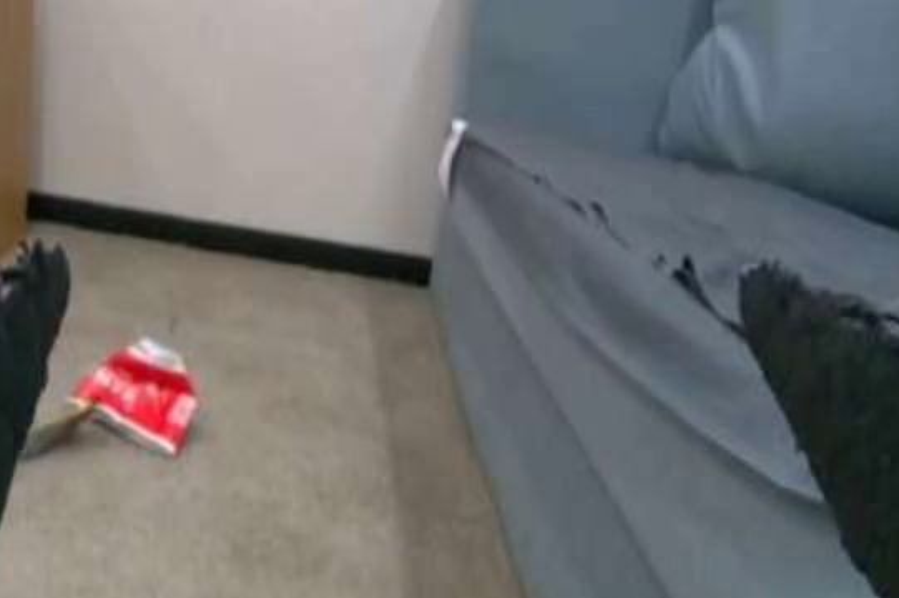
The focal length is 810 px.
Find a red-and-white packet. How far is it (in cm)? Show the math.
Location: (138, 399)
Edge pixels: (97, 367), (194, 416)
Size in pixels = sqrt((194 - 97)**2 + (416 - 367)**2) = 109 px
Real size ~ 14.5 cm
Distance = focal length * real size / size in pixels = 810 * 14.5 / 109 = 107.8 cm
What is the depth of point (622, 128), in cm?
143.5
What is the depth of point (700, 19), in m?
1.411
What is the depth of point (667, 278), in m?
0.596
